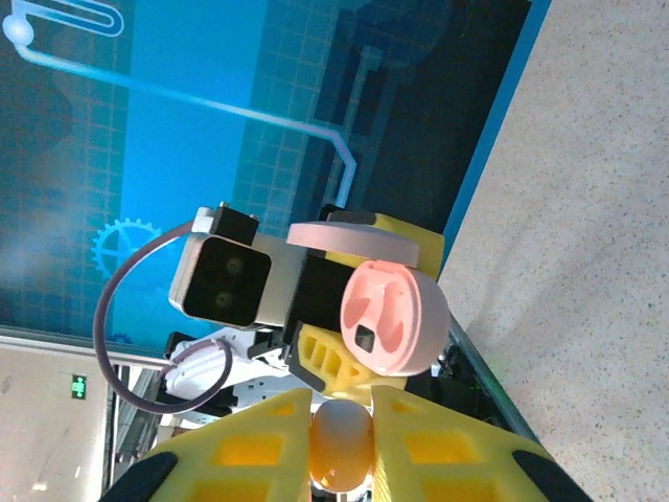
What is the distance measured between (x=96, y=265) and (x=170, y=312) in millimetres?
166

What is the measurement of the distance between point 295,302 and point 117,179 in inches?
24.86

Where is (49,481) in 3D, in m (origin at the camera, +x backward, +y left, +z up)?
(-4.333, 3.062, -2.420)

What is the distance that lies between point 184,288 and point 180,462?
0.145 meters

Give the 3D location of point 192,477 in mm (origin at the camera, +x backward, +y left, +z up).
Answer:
(-58, 20, -32)

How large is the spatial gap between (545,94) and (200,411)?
0.637 m

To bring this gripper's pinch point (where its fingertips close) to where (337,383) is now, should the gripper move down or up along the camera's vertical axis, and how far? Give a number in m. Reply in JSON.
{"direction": "down", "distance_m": 0.020}

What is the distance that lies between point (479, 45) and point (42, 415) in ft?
15.663

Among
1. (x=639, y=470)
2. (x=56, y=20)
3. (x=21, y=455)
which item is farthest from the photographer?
(x=21, y=455)

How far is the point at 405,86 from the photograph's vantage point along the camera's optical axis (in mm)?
705

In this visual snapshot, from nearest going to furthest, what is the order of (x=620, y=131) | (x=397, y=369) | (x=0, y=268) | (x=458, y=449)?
1. (x=458, y=449)
2. (x=397, y=369)
3. (x=620, y=131)
4. (x=0, y=268)

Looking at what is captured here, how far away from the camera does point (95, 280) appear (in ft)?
2.586

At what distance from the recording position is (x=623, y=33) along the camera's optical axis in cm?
45.6

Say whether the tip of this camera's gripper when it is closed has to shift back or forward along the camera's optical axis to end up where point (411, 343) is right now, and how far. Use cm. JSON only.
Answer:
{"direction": "forward", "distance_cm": 4.1}

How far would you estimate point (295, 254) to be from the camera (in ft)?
0.790

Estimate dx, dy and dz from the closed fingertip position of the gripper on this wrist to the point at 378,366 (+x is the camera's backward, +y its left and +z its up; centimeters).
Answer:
(-5.3, -1.4, -0.5)

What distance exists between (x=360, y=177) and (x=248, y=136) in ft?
0.699

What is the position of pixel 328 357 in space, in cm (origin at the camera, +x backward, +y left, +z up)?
(-18.2, 0.3, -4.5)

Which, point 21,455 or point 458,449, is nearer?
point 458,449

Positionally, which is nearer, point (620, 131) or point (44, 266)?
point (620, 131)

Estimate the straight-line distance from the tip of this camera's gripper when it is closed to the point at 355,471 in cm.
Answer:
1.4

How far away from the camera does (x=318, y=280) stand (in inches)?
8.94

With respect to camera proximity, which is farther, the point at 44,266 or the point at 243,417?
the point at 44,266

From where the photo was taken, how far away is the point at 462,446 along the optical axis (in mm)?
69

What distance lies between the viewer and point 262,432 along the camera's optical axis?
7.0 cm

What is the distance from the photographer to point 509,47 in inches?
27.37

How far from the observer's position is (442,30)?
0.675 metres
